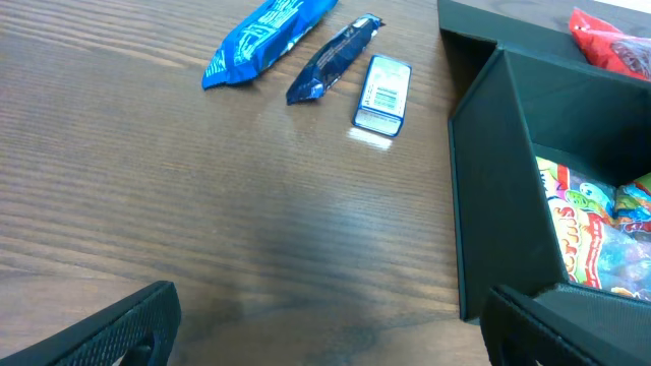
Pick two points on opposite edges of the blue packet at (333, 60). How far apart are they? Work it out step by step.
Real size ~ 2.9 cm
Opposite edges: (321, 48), (344, 71)
Size in pixels = sqrt((344 - 321)**2 + (71 - 48)**2) = 33 px
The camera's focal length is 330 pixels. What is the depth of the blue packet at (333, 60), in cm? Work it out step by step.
Distance = focal length * real size / size in pixels = 330 * 2.9 / 33 = 29.0 cm
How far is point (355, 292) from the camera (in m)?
0.20
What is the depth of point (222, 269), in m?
0.20
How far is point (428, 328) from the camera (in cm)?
19.8
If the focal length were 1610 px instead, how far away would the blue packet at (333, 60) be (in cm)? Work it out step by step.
Distance = focal length * real size / size in pixels = 1610 * 2.9 / 33 = 141.5 cm
